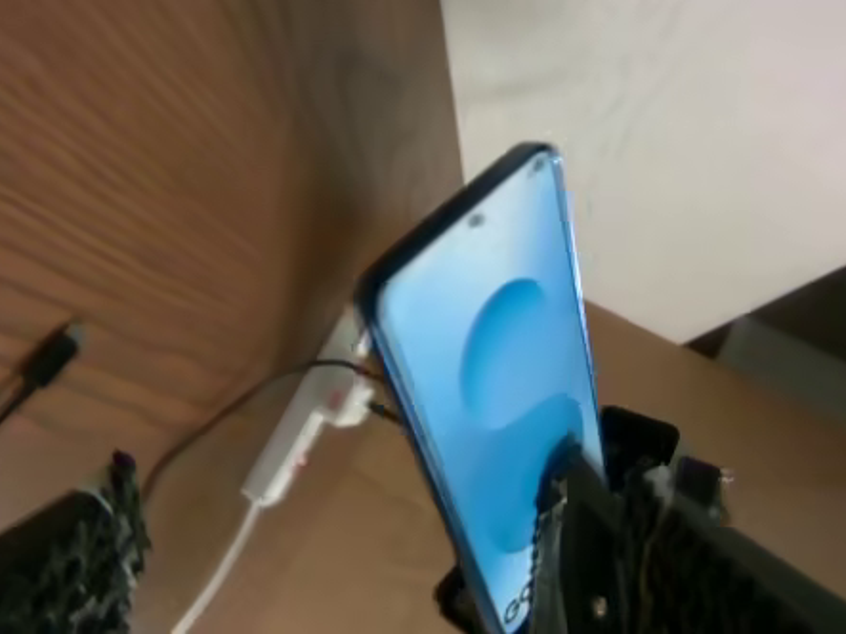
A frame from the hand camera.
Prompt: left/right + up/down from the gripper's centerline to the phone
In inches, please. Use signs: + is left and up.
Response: -0.8, +0.1

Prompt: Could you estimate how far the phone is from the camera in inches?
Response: 6.1

